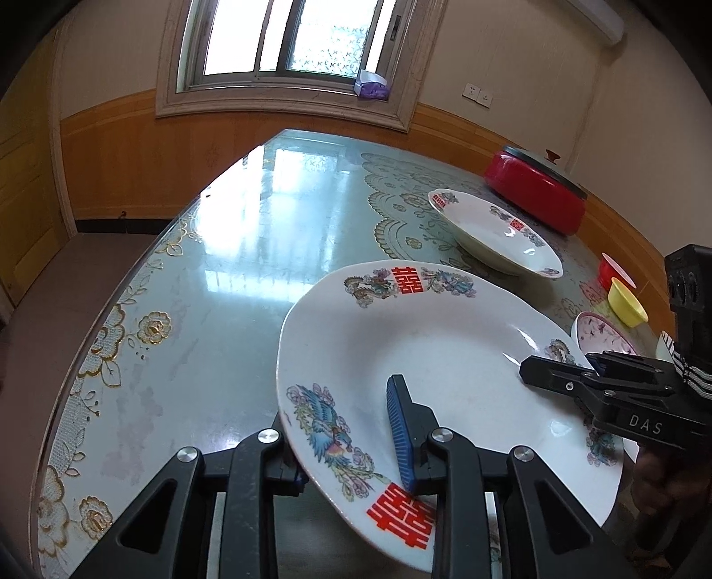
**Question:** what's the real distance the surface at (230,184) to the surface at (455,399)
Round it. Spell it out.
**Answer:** Fourteen inches

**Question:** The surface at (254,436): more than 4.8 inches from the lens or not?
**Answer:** No

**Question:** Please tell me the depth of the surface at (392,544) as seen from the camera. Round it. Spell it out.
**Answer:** Two inches

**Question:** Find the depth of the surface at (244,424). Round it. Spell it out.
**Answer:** Five inches

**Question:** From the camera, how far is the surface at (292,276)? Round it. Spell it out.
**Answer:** Eight inches

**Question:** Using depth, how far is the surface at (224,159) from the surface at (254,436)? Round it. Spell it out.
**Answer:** Sixty-two inches

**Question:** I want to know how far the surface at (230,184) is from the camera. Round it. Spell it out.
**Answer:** Twelve inches

